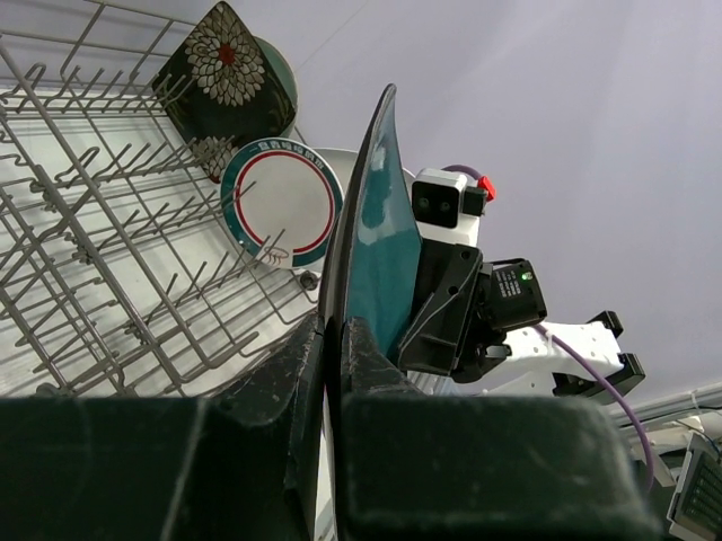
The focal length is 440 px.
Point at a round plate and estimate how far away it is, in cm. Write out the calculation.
Pixel: (282, 197)
Edge pixels: (258, 258), (298, 143)
Size in pixels = √((298 − 258)² + (258 − 143)²) = 122 px
Physical size ≈ 19.3 cm
Distance from the camera = focal length × physical size ÷ size in pixels = 440 × 19.3 ÷ 122 = 69.6 cm
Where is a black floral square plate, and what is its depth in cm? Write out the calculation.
Pixel: (219, 89)
Edge pixels: (186, 39), (257, 139)
Size in pixels = √((257 − 186)² + (139 − 39)²) = 123 px
Physical size ≈ 17.8 cm
Distance from the camera = focal length × physical size ÷ size in pixels = 440 × 17.8 ÷ 123 = 63.7 cm
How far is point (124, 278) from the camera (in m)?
0.552
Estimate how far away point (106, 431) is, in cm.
3.2
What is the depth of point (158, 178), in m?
0.659
